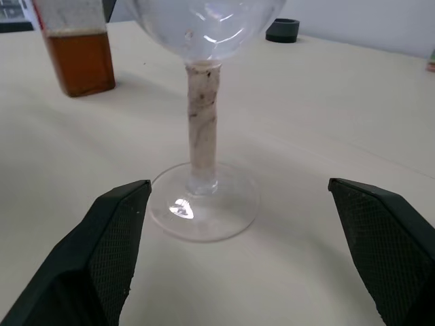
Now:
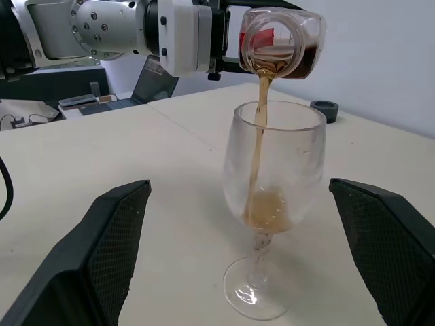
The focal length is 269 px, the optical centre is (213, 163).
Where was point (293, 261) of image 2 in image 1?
[256, 165]
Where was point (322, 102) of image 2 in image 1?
[282, 19]
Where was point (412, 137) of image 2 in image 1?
[380, 53]
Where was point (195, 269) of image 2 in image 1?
[107, 186]
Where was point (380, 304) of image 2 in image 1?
on the gripper
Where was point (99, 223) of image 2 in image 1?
on the gripper
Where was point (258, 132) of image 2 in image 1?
out of view
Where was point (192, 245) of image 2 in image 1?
[107, 157]
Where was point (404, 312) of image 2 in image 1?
on the gripper
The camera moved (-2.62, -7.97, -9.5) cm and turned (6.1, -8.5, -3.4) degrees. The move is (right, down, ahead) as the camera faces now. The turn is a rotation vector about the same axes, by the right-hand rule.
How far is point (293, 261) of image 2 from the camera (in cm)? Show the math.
In image 1: (256, 165)
Lens distortion: small
With the camera's turn undone = (256, 165) rotated by (-6.1, 8.5, 3.4) degrees = (298, 198)
Disparity in y = 198 − 261 = -63 px
Pixels from centre = 198 − 163 = 35 px
Depth = (focal length × move down − pixels from centre × move ahead) / disparity = (269 × (-7.97) − 35 × (-9.5)) / (-63) = (-2143.93 − (-332.5)) / (-63) = -1811.43 / (-63) = 28.8 cm
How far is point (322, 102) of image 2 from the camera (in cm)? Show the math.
In image 1: (282, 19)
Lens distortion: small
With the camera's turn undone = (282, 19) rotated by (-6.1, 8.5, 3.4) degrees = (330, 53)
Disparity in y = 53 − 102 = -49 px
Pixels from centre = 53 − 163 = -110 px
Depth = (focal length × move down − pixels from centre × move ahead) / disparity = (269 × (-7.97) − (-110) × (-9.5)) / (-49) = (-2143.93 − 1045) / (-49) = -3188.93 / (-49) = 65.1 cm
